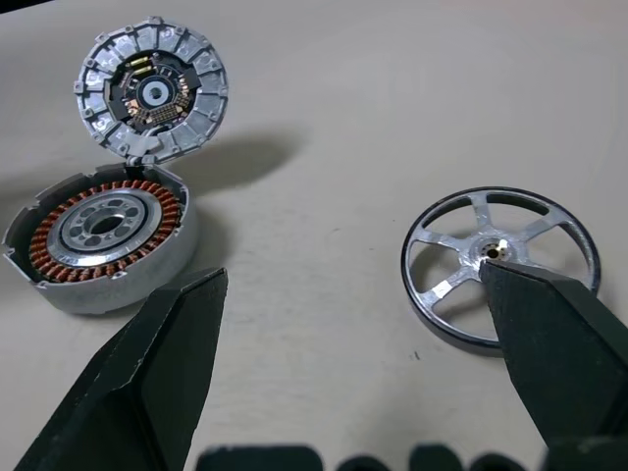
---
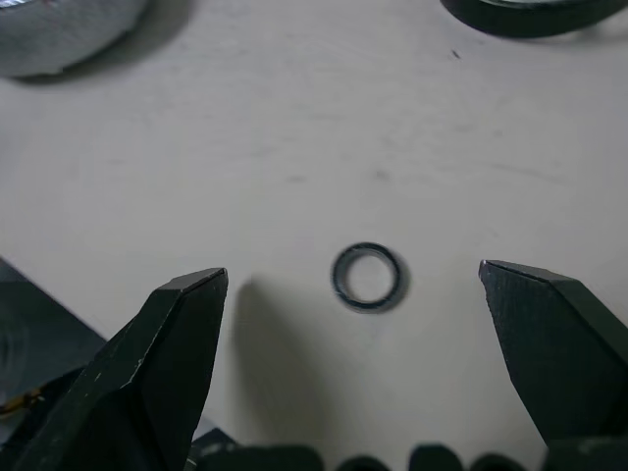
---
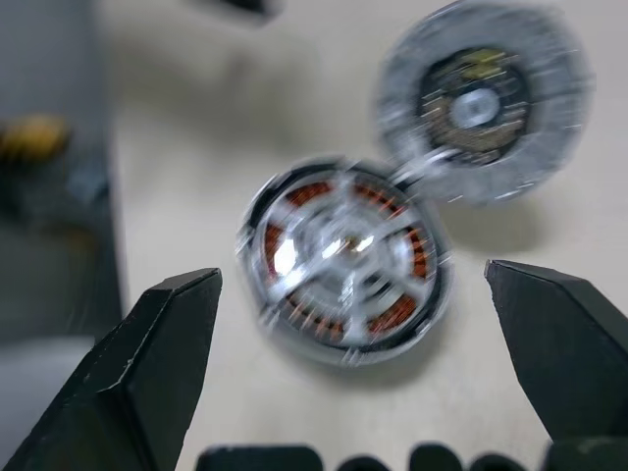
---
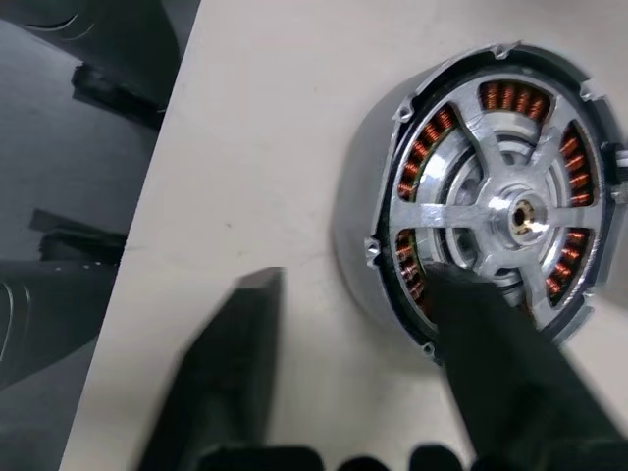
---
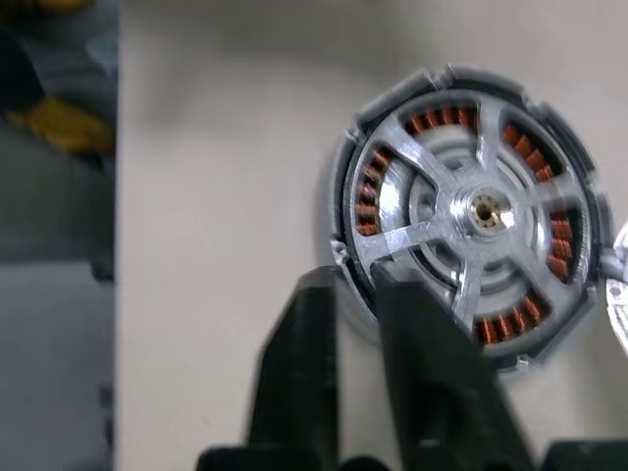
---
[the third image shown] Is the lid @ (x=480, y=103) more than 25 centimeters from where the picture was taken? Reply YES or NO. NO
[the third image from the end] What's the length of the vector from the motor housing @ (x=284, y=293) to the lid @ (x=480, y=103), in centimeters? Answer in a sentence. In the real scene, the motor housing @ (x=284, y=293) and the lid @ (x=480, y=103) are separated by 12.2 centimeters, point to point.
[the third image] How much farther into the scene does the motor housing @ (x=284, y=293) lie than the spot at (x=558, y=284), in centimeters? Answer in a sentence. Subtracting the depth of the spot at (x=558, y=284) from that of the motor housing @ (x=284, y=293) gives 8.5 centimeters.
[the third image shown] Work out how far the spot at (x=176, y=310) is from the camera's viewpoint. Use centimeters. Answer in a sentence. The spot at (x=176, y=310) appears at a camera distance of 7.3 centimeters.
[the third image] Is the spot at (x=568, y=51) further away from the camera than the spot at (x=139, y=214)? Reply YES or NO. NO
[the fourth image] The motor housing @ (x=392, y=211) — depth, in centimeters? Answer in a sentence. The range from the camera to the motor housing @ (x=392, y=211) is 10.3 centimeters.
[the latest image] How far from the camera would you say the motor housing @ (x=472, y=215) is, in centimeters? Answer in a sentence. Seen from the camera, the motor housing @ (x=472, y=215) lies at a depth of 12.8 centimeters.
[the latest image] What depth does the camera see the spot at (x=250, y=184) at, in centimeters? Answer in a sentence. The spot at (x=250, y=184) has a depth from the camera of 13.6 centimeters.
